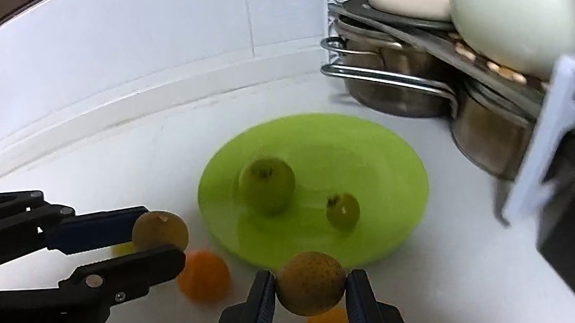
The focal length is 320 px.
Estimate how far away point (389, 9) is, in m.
0.34
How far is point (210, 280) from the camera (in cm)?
21.2
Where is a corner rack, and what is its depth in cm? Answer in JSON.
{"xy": [415, 33], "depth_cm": 30.2}
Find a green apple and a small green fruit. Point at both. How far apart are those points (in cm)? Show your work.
Green apple: pixel (267, 185), depth ≈ 26.1 cm
Small green fruit: pixel (343, 212), depth ≈ 25.8 cm
Difference in the image plane ≈ 6.6 cm
Depth difference = 26.1 − 25.8 = 0.3 cm
Total distance = √(difference in the image plane² + depth difference²) = √(6.6² + 0.3²) = 6.6 cm
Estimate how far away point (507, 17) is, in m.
0.18
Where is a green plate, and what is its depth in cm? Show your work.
Position in the image: (378, 158)
Opposite edges: (196, 194), (428, 189)
Apparent size = √((428 − 196)² + (194 − 189)²) = 232 px
Physical size ≈ 21.8 cm
Distance from the camera = focal length × physical size / apparent size = 320 × 21.8 / 232 = 30.1 cm
